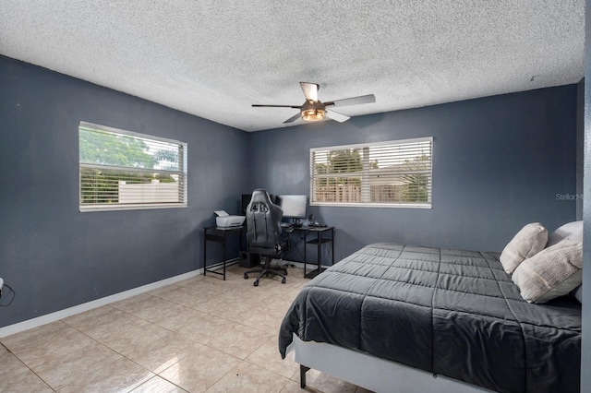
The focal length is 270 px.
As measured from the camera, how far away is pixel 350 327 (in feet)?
5.16

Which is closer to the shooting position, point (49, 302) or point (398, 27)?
point (398, 27)

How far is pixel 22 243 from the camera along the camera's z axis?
249 cm

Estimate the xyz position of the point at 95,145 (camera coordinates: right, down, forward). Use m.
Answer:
(-2.27, -0.58, 3.05)

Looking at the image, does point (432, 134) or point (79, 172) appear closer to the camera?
point (79, 172)

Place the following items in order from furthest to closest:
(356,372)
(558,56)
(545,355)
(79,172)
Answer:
(79,172) → (558,56) → (356,372) → (545,355)

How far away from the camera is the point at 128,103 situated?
3.32 meters

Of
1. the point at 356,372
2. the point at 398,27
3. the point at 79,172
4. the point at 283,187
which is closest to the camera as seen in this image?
the point at 356,372

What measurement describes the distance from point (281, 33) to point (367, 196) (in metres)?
2.76

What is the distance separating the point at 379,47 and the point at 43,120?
3.22 meters

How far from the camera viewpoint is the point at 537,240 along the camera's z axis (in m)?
2.00

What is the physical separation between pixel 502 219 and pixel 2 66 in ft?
17.7

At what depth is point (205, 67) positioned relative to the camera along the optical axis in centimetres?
261

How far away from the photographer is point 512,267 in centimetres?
200

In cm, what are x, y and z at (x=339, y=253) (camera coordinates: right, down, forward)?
(71, 91, 432)

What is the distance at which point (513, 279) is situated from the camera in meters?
1.81

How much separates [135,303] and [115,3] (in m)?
2.94

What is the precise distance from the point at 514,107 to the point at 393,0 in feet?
8.24

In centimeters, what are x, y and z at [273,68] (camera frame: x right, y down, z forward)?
(-21, -125, 262)

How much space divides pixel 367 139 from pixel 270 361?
3.24 meters

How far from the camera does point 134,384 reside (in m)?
1.79

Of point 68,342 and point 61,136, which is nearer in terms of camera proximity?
point 68,342

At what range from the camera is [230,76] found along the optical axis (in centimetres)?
279
